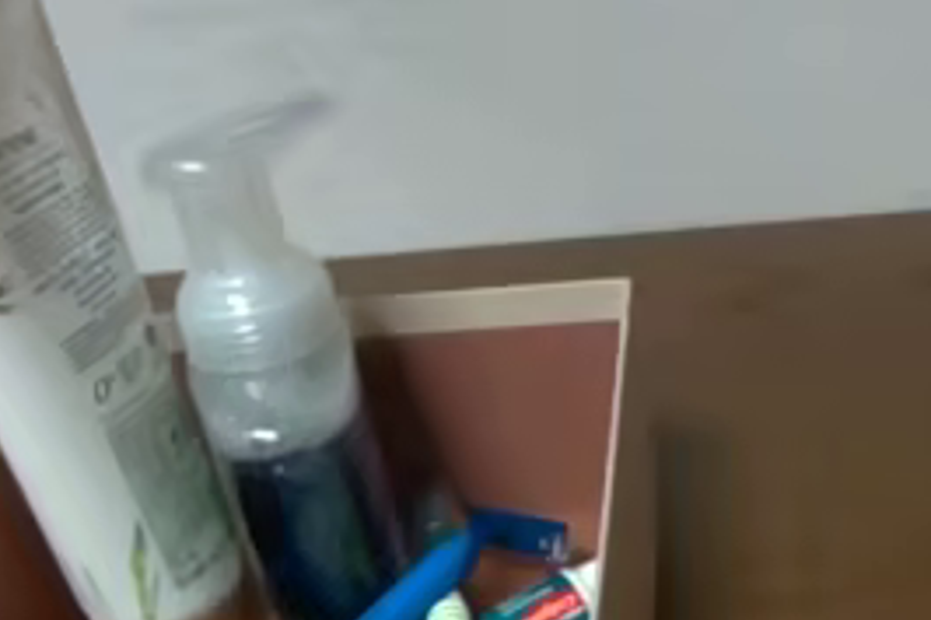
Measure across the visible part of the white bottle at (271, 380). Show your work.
Physical size ≈ 4.2 cm
Endpoints: (195, 394), (353, 366)
Size in the image = √((353 − 195)² + (394 − 366)²) = 160 px
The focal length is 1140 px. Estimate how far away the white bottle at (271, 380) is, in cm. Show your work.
Distance from the camera = focal length × physical size / size in the image = 1140 × 4.2 / 160 = 29.9 cm
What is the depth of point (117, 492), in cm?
30.6
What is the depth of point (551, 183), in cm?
60.4
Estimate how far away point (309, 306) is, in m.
0.296
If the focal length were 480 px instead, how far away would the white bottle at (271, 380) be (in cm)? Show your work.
Distance from the camera = focal length × physical size / size in the image = 480 × 4.2 / 160 = 12.6 cm
